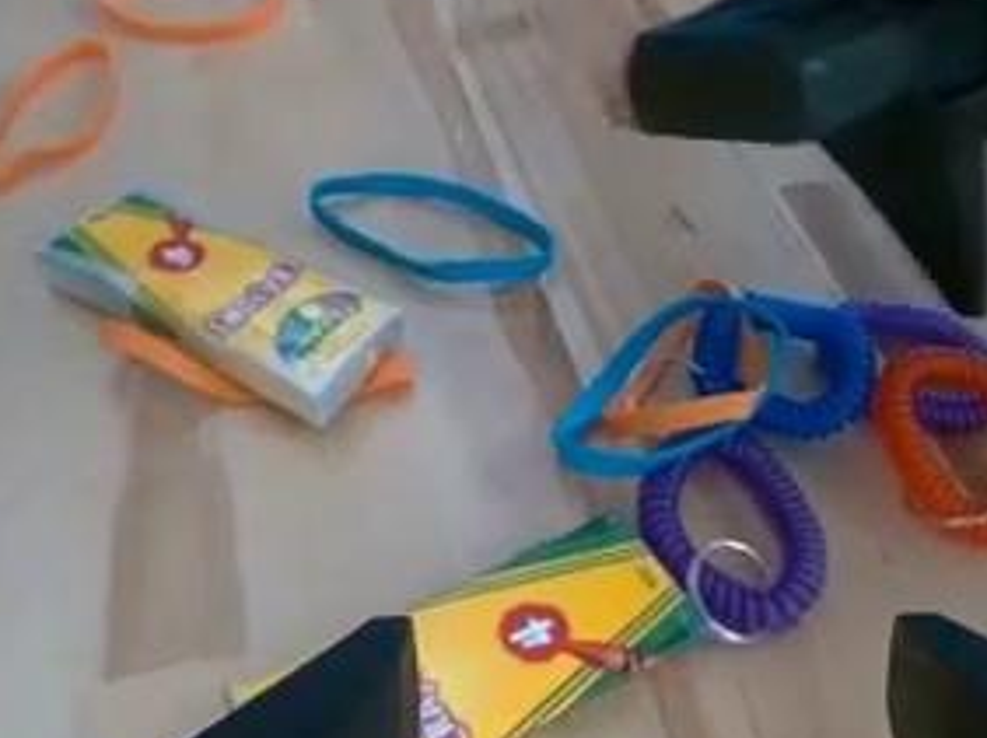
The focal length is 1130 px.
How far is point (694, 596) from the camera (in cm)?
25.9
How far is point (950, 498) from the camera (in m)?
0.283
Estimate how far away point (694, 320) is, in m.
0.314
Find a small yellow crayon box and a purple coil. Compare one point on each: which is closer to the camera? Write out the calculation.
Small yellow crayon box: at (152, 267), depth ≈ 30.0 cm
Purple coil: at (750, 606), depth ≈ 25.9 cm
Comparison: 25.9 < 30.0
Closer to the camera: purple coil
